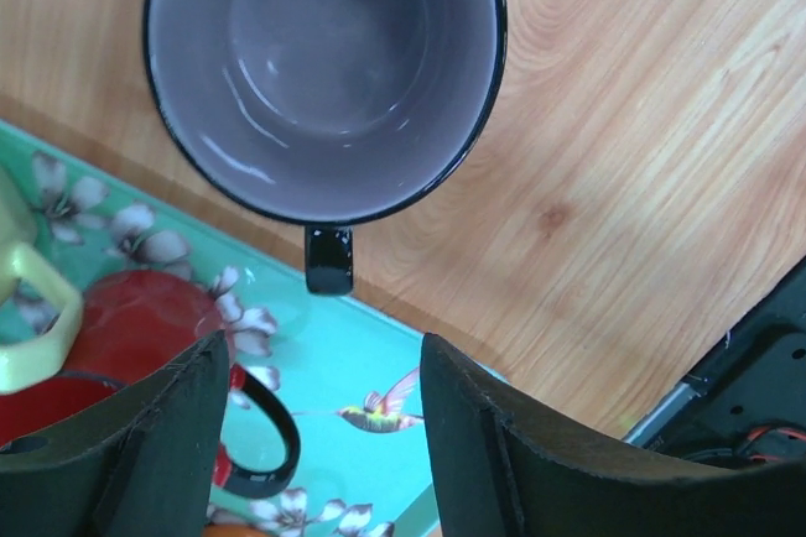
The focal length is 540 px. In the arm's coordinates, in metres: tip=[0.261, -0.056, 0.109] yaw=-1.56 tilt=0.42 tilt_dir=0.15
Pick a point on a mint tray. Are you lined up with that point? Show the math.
Mint tray: at (325, 348)
Going straight down, the gripper lands at: (329, 297)
Error right in the image ≈ -0.006 m
Error up in the image ≈ -0.070 m
Image right, in the arm's axes = (cos(yaw), sin(yaw)) = (cos(-1.56), sin(-1.56)) = (0.011, -1.000)
Image up, in the arm's axes = (-sin(yaw), cos(yaw)) = (1.000, 0.011)
Move = error right × image right + error up × image up = -0.006 × (0.011, -1.000) + (-0.070) × (1.000, 0.011) = (-0.070, 0.005) m
Goal = tip + move = (0.261, -0.056) + (-0.070, 0.005) = (0.191, -0.051) m
Length of the move = √((-0.070)² + 0.005²) = 0.070 m
Lined up (within 0.02 m)? 0.070 ≥ 0.02, so no
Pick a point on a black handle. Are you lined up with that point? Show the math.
Black handle: at (328, 240)
Going straight down, the gripper lands at: (329, 297)
Error right in the image ≈ -0.001 m
Error up in the image ≈ 0.019 m
Image right, in the arm's axes = (cos(yaw), sin(yaw)) = (cos(-1.56), sin(-1.56)) = (0.011, -1.000)
Image up, in the arm's axes = (-sin(yaw), cos(yaw)) = (1.000, 0.011)
Move = error right × image right + error up × image up = -0.001 × (0.011, -1.000) + 0.019 × (1.000, 0.011) = (0.019, 0.001) m
Goal = tip + move = (0.261, -0.056) + (0.019, 0.001) = (0.280, -0.055) m
Length of the move = √(0.019² + 0.001²) = 0.019 m
Lined up (within 0.02 m)? 0.019 < 0.02, so yes
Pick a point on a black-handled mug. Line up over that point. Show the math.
Black-handled mug: at (325, 109)
Going straight down, the gripper lands at: (329, 297)
Error right in the image ≈ -0.006 m
Error up in the image ≈ 0.048 m
Image right, in the arm's axes = (cos(yaw), sin(yaw)) = (cos(-1.56), sin(-1.56)) = (0.011, -1.000)
Image up, in the arm's axes = (-sin(yaw), cos(yaw)) = (1.000, 0.011)
Move = error right × image right + error up × image up = -0.006 × (0.011, -1.000) + 0.048 × (1.000, 0.011) = (0.048, 0.007) m
Goal = tip + move = (0.261, -0.056) + (0.048, 0.007) = (0.309, -0.049) m
Length of the move = √(0.048² + 0.007²) = 0.049 m
Already lined up (within 0.02 m)? 0.049 ≥ 0.02, so no
